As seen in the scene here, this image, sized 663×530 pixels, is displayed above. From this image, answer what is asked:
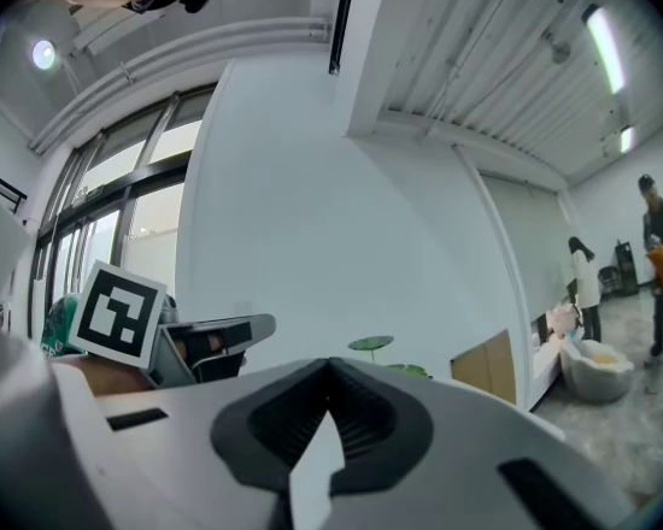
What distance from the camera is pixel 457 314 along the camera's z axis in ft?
3.230

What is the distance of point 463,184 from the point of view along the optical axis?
1.316m

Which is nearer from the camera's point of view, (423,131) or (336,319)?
(336,319)

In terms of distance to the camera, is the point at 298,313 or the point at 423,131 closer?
the point at 298,313

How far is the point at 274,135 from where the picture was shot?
115.1 centimetres

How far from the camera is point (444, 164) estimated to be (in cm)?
134.3

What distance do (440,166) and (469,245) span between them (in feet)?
2.389

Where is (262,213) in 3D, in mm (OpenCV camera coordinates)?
(-394, -292, 979)

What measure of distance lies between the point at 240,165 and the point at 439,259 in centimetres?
143.6

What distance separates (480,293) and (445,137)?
1.472 metres

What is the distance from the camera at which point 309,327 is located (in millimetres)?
862

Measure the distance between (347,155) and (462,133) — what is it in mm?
1383

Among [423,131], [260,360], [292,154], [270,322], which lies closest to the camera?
[270,322]

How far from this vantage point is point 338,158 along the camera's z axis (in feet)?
3.802

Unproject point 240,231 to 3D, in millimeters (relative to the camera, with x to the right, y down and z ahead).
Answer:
(-502, -183, 937)

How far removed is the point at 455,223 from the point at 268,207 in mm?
1284

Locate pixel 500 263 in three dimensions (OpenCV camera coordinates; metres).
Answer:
(1.373, -0.016, 1.161)

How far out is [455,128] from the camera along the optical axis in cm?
138.7

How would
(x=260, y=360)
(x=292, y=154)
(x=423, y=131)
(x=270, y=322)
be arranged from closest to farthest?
(x=270, y=322) < (x=260, y=360) < (x=292, y=154) < (x=423, y=131)

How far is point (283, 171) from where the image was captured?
3.517 feet

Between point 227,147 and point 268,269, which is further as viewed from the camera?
point 227,147

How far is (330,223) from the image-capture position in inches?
40.06

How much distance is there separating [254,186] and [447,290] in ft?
4.454
